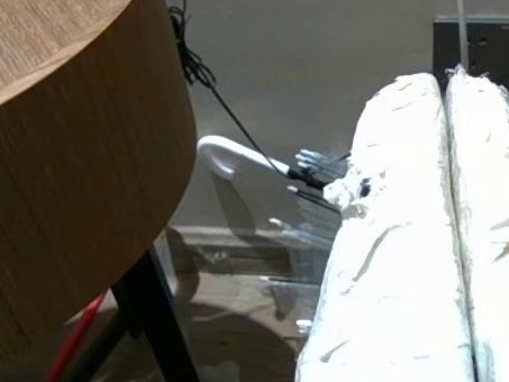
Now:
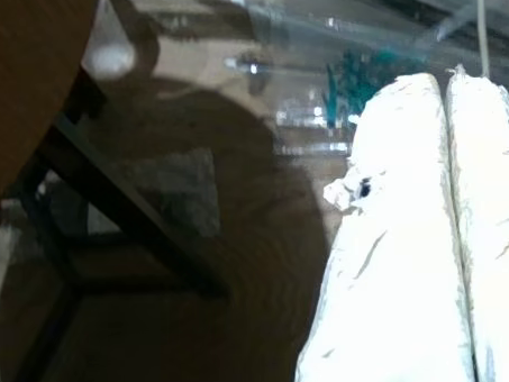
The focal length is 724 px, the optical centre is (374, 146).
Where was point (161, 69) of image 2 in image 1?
[199, 296]
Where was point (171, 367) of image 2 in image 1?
out of view
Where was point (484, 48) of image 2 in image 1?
hidden
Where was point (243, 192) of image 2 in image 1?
out of view
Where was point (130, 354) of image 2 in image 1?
out of view
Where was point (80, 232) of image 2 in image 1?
out of view
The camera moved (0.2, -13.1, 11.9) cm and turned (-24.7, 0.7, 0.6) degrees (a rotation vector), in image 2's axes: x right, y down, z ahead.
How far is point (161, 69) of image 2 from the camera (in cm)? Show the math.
Match in image 1: (199, 296)
Lens distortion: small
With the camera's turn undone = (199, 296) rotated by (24.7, -0.7, -0.6) degrees = (189, -19)
Parallax in y = -19 - 69 = -88 px
Pixels from centre = -19 - 146 = -165 px
Depth = (focal length · move down - pixels from centre · move ahead) / parallax = (724 · (-13.1) - (-165) · 11.9) / (-88) = (-9484.4 - (-1963.5)) / (-88) = -7520.9 / (-88) = 85.5 cm
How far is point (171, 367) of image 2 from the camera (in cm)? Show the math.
Match in image 1: out of view, so can't triangulate
Depth by eye ≈ 71.0 cm
